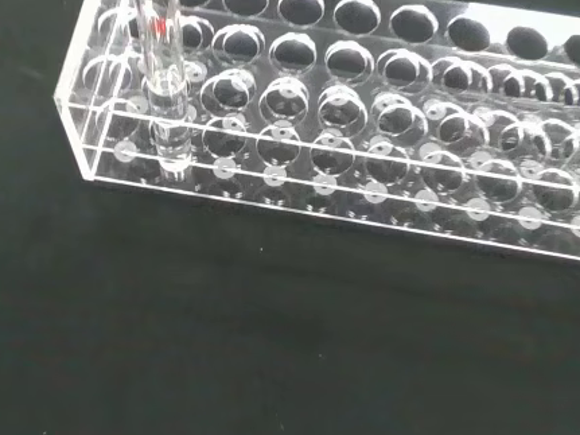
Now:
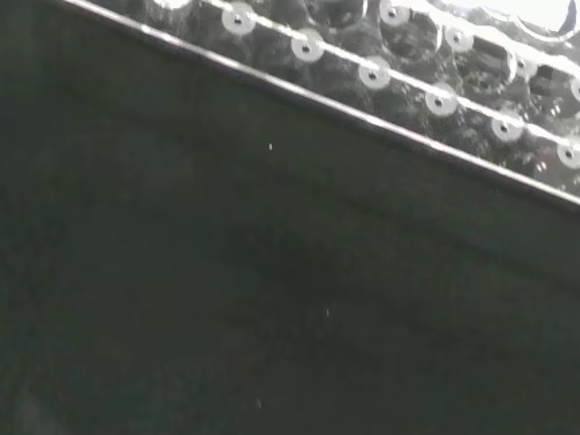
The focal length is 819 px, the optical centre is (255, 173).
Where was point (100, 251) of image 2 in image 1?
[160, 343]
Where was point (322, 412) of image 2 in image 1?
[330, 426]
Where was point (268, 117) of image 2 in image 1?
[257, 230]
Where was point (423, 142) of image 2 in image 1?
[369, 225]
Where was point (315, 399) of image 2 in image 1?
[324, 417]
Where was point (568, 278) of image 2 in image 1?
[493, 300]
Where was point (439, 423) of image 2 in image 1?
[415, 419]
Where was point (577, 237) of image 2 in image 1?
[495, 270]
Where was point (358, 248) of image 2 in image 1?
[336, 308]
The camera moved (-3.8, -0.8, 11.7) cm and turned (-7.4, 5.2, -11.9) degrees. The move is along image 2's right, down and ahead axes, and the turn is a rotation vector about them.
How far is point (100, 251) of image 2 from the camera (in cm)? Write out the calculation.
Same point in image 1: (160, 343)
Lens distortion: small
With the camera's turn undone = (160, 343) rotated by (7.4, -5.2, 11.9) degrees = (64, 207)
Disparity in y = 207 - 251 = -44 px
Pixels from centre = 207 - 173 = 34 px
Depth = (focal length × move down - pixels from centre × move ahead) / disparity = (819 × (-0.8) - 34 × 11.7) / (-44) = (-655.2 - 397.8) / (-44) = -1053 / (-44) = 23.9 cm
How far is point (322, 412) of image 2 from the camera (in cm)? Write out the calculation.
Same point in image 1: (330, 426)
Lens distortion: small
With the camera's turn undone = (330, 426) rotated by (7.4, -5.2, 11.9) degrees = (213, 316)
Disparity in x = 213 - 322 = -109 px
Pixels from centre = 213 - 255 = -42 px
Depth = (focal length × move right - pixels from centre × move ahead) / disparity = (819 × (-3.8) - (-42) × 11.7) / (-109) = (-3112.2 - (-491.4)) / (-109) = -2620.8 / (-109) = 24.0 cm
